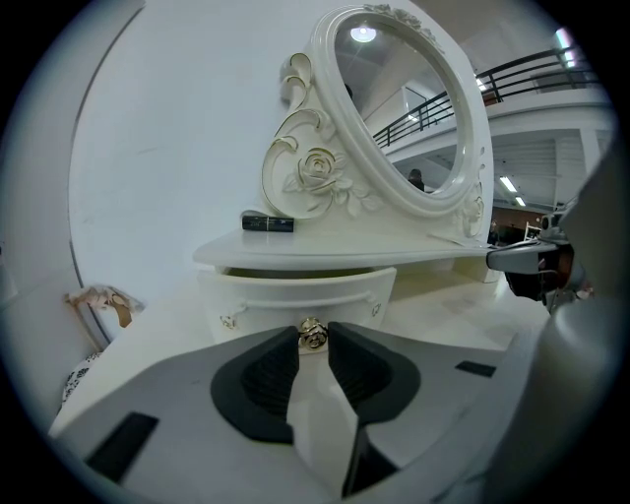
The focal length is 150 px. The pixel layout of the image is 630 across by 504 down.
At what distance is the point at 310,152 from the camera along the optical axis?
7.78 inches

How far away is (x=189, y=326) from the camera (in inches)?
5.12

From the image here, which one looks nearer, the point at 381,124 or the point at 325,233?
the point at 325,233

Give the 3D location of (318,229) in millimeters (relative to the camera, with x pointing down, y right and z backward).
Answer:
(-33, 9, -242)

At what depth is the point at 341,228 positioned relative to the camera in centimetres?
25.1

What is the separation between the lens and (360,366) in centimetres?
6.7

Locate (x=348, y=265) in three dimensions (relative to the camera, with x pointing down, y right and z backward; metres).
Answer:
(0.013, 0.029, -0.119)

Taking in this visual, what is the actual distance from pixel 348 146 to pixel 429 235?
0.27m

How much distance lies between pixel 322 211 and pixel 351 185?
68 millimetres

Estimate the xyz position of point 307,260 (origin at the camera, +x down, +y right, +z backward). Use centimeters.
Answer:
(0.8, -0.4, -11.2)

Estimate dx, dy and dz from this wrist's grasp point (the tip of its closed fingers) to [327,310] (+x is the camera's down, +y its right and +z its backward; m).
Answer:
(-0.003, 0.004, -0.007)

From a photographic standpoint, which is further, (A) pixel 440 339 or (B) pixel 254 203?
(B) pixel 254 203

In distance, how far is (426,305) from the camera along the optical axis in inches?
7.73

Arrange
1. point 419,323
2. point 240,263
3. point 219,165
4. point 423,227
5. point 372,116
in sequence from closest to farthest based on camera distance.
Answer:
point 240,263 < point 419,323 < point 219,165 < point 423,227 < point 372,116

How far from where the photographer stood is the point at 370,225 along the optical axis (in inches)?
10.32

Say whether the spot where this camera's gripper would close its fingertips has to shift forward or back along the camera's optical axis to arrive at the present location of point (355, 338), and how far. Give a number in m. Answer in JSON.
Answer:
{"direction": "back", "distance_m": 0.032}

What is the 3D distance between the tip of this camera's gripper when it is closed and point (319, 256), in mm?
49

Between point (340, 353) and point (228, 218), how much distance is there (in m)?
0.23

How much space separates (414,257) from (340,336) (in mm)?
120

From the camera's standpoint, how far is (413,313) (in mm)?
180

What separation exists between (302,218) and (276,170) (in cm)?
8.1

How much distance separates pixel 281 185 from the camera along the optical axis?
206 millimetres

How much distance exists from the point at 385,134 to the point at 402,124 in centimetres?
62.9

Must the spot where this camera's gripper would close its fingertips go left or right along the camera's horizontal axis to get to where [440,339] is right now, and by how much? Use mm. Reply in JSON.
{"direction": "right", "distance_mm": 150}

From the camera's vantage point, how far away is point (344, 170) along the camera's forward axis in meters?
0.22

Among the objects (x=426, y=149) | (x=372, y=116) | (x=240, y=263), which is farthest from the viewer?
(x=372, y=116)
